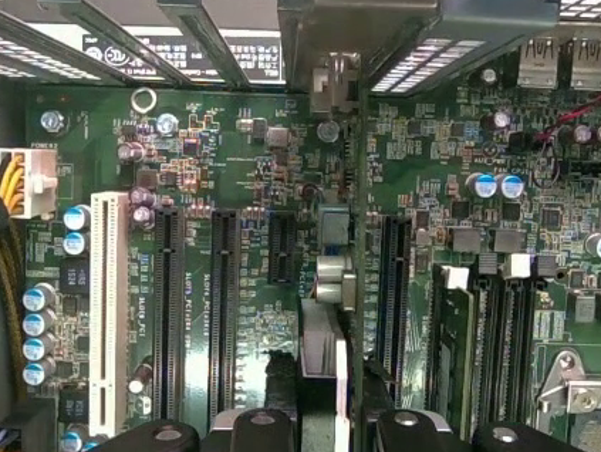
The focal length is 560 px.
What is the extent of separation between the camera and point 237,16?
10.7 centimetres

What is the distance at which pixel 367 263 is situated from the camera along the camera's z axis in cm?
20.5

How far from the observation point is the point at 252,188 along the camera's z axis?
203 millimetres

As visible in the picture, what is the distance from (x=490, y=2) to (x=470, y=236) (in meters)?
0.122

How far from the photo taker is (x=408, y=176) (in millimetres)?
203

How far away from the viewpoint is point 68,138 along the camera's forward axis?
0.200 meters

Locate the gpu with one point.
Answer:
(324, 400)

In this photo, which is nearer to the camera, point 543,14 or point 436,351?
point 543,14

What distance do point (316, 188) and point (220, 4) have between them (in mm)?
109

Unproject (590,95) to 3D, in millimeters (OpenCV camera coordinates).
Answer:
(103, -46, 197)

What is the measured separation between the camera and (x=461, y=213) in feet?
0.670

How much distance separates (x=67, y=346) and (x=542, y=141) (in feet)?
0.600

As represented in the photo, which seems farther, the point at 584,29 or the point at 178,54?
the point at 584,29

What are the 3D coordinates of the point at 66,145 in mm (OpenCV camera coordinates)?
(-85, -29, 200)

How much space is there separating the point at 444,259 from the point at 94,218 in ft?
0.411

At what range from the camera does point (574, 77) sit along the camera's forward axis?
18.5 centimetres

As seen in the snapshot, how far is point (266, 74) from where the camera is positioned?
17.8 cm
